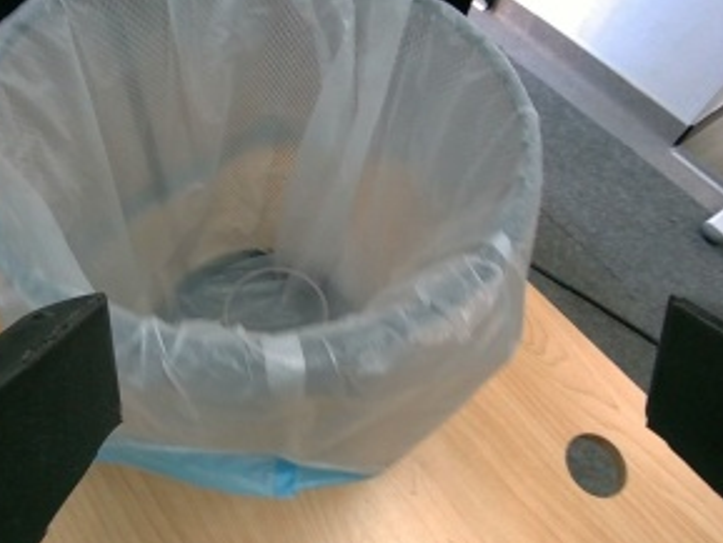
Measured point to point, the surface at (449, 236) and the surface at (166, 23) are 184 millimeters apart.
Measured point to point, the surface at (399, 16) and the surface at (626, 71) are 1552 millimeters apart.
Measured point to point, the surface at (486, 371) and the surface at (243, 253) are 304 millimeters apart.
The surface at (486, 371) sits 207 millimeters from the camera.
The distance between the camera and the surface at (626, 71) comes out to 1579 millimeters.
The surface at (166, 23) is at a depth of 280 millimeters.
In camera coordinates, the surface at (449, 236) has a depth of 266 millimeters.
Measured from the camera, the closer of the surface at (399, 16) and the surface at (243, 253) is the surface at (399, 16).
